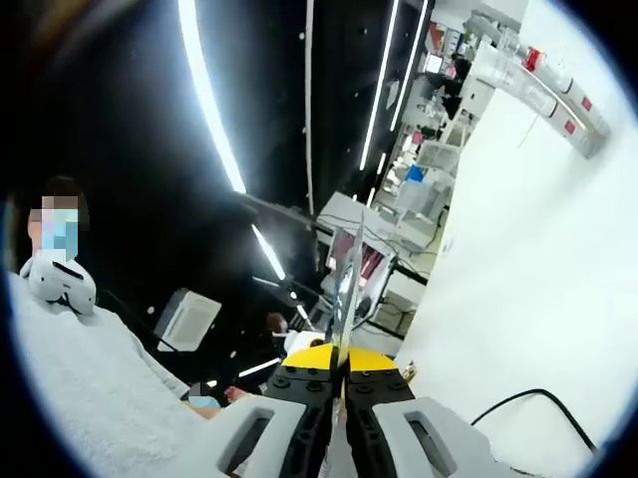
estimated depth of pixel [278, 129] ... 244 cm.
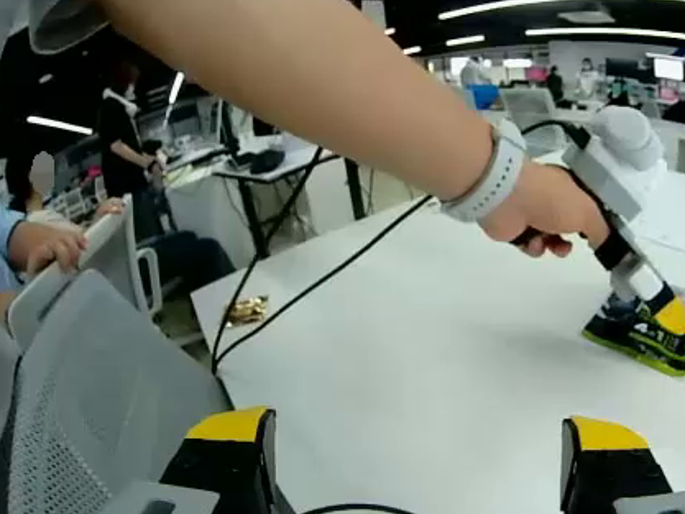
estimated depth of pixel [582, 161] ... 20 cm.
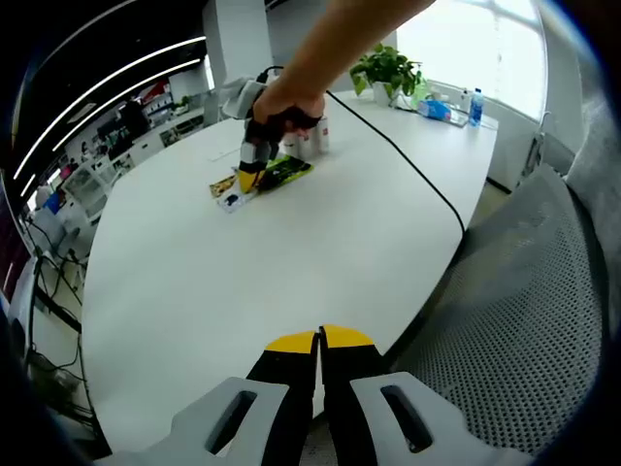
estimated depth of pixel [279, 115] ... 25 cm.
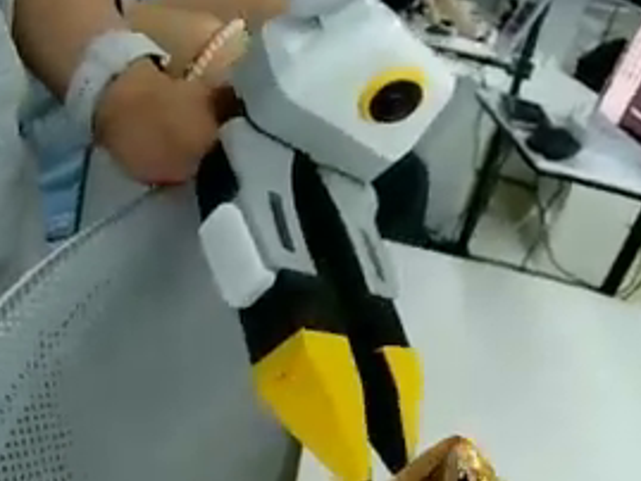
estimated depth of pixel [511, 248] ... 198 cm.
